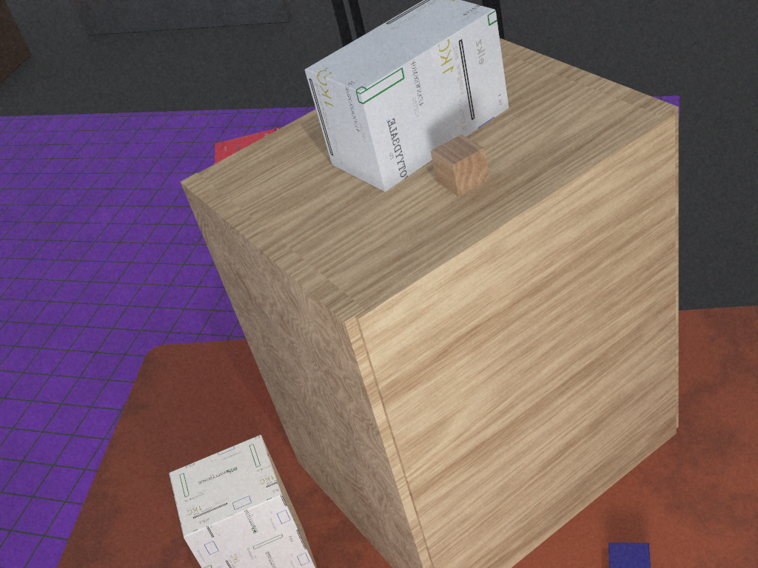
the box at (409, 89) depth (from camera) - 59.2cm
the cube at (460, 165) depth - 58.2cm
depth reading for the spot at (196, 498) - 71.1cm
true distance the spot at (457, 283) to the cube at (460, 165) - 7.6cm
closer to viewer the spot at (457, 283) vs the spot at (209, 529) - the spot at (457, 283)
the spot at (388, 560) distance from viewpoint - 78.0cm
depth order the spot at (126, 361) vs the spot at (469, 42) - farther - the spot at (126, 361)
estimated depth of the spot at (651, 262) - 67.8cm
